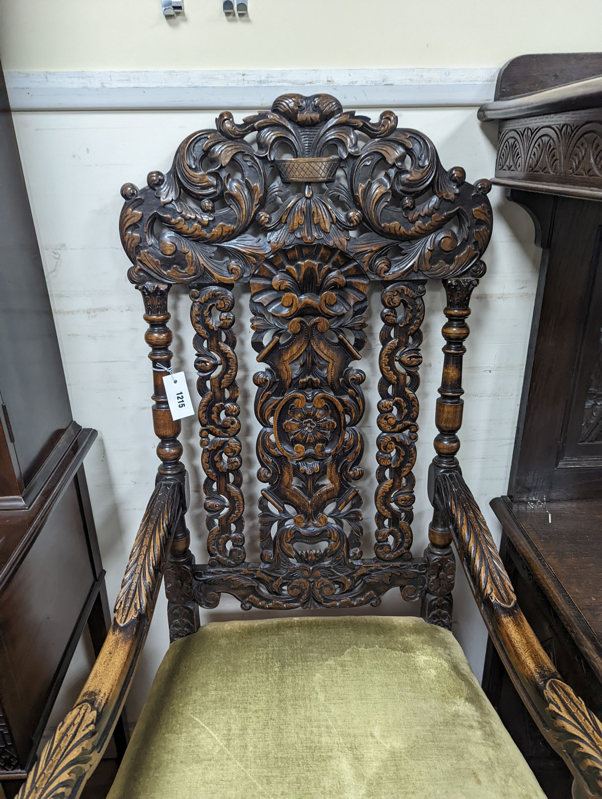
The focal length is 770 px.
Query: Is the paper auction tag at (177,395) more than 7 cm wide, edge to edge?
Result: no
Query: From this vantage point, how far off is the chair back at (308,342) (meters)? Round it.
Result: 1.06 m
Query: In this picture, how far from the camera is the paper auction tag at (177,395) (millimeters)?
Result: 1090 mm
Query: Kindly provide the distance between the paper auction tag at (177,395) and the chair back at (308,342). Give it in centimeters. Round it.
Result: 20 cm
